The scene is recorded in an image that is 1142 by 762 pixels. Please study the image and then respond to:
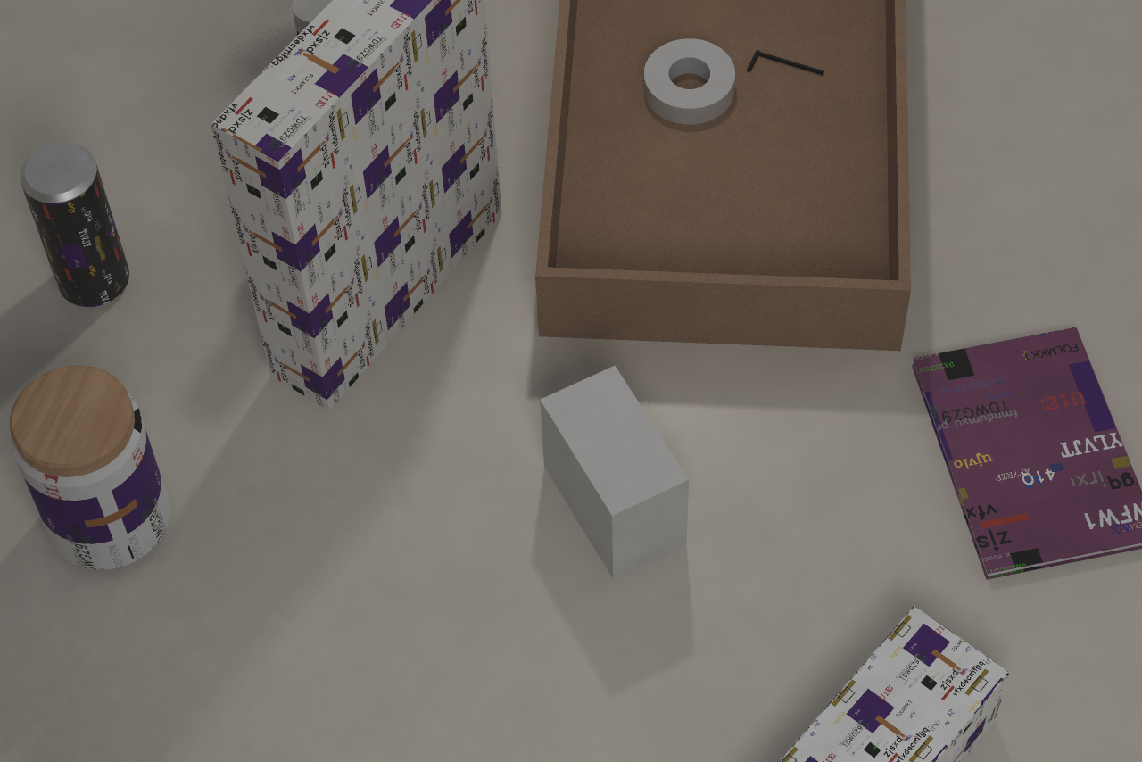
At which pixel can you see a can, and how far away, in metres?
(75, 224), 1.632 metres

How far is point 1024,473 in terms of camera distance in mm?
1613

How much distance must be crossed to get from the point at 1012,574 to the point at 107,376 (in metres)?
0.61

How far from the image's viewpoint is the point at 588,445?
154.3 cm

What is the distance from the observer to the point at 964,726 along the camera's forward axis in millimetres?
1444

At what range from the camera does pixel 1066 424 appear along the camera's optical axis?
163.4 centimetres

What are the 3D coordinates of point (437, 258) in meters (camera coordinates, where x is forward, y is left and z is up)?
(1.696, 0.096, 0.089)

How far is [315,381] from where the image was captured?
5.383ft

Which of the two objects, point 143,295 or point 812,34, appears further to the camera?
point 812,34

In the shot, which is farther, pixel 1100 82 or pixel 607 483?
pixel 1100 82

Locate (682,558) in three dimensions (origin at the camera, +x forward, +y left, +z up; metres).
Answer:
(1.594, -0.075, -0.120)

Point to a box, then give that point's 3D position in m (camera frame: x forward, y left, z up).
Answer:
[359, 179], at (1.531, 0.138, 0.131)

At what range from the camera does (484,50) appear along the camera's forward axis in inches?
62.81

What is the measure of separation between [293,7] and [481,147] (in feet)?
0.59

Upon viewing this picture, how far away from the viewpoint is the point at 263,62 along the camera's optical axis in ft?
6.05

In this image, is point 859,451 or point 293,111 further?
point 859,451

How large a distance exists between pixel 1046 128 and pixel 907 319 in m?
0.21

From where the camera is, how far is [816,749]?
4.717 feet

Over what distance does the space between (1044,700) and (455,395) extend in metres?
0.46
